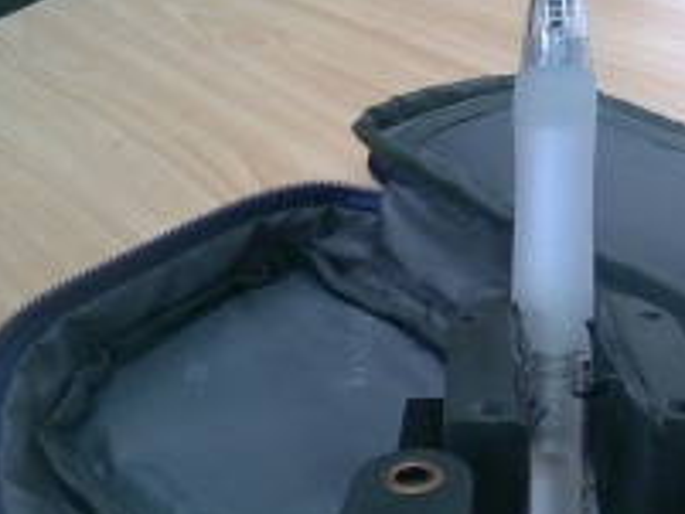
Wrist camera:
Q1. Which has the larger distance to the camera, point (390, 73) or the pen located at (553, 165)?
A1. That's point (390, 73).

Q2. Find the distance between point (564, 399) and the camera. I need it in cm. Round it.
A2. Roughly 9 cm from the viewpoint.

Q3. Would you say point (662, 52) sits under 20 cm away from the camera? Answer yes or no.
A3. no

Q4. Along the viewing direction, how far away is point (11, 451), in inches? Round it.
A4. It's roughly 8 in from the lens.

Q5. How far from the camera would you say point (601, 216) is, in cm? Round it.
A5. Roughly 19 cm from the viewpoint.

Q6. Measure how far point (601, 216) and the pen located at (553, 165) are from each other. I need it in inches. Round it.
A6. It comes to 4 in.

